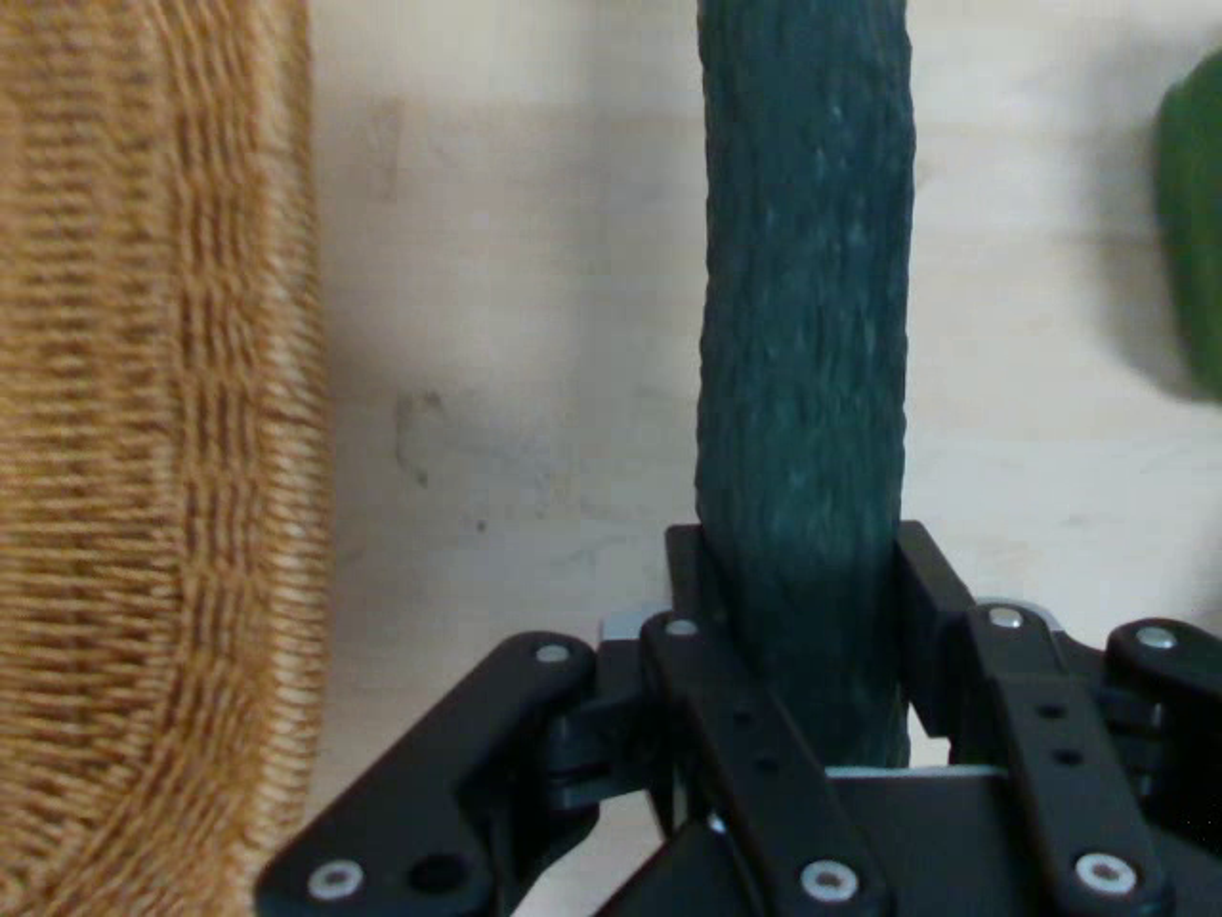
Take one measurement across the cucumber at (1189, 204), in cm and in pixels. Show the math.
Physical size ≈ 6.5 cm
Edges: (1189, 77), (1189, 362)
Size in the image = 362 - 77 = 285 px
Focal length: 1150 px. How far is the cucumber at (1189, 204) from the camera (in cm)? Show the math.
Distance from the camera = focal length × physical size / size in the image = 1150 × 6.5 / 285 = 26.2 cm
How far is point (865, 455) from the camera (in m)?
0.177
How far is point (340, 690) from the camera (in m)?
0.276
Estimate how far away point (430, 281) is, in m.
0.275
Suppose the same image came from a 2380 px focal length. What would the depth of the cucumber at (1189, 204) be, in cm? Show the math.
Distance from the camera = focal length × physical size / size in the image = 2380 × 6.5 / 285 = 54.3 cm
